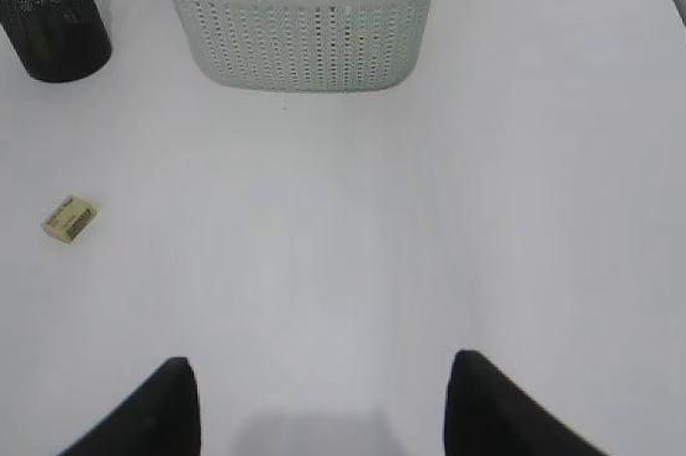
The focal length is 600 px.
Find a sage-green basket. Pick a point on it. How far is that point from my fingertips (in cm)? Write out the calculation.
Where the fingertips would meet: pixel (324, 400), depth ≈ 12.1 cm
Sage-green basket: pixel (301, 43), depth ≈ 47.7 cm
Forward = object depth - fingertip depth = 47.7 - 12.1 = 35.6 cm
Right of the fingertips ≈ -2.1 cm
Down from the fingertips ≈ -20.6 cm
Straight-line distance = √(forward² + right² + down²) = √(35.6² + (-2.1)² + (-20.6)²) = 41.2 cm
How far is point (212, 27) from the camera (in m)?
0.471
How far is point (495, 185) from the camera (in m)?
0.440
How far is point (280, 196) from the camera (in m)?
0.445
